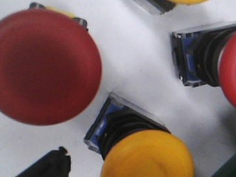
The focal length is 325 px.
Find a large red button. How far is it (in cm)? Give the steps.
Pixel: (40, 66)
Edges: (21, 122), (58, 12)
Size in the image = √((58 - 21)² + (122 - 12)²) = 116 px
True size ≈ 3.8 cm
Distance from the camera = focal length × true size / size in the image = 325 × 3.8 / 116 = 10.6 cm
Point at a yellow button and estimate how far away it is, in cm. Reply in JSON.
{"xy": [145, 175], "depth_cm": 12.8}
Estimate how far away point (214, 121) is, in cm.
21.5
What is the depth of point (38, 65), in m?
0.105
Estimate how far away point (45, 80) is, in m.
0.107
